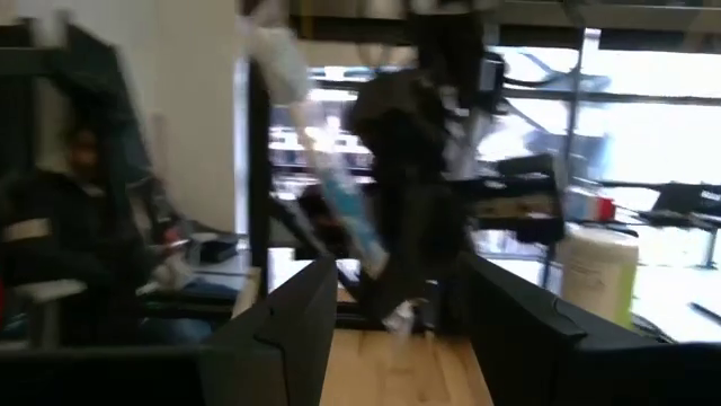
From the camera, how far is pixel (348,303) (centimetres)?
About 71.9 cm from the camera.
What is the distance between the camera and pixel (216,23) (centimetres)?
It's about 328.3 cm away.
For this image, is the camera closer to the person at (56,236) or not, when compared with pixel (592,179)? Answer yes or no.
Yes.
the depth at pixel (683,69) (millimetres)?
The depth is 3419 mm.
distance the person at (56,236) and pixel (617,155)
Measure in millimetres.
Looks like 4255 mm.
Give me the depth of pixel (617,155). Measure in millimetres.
Close to 3561 mm.
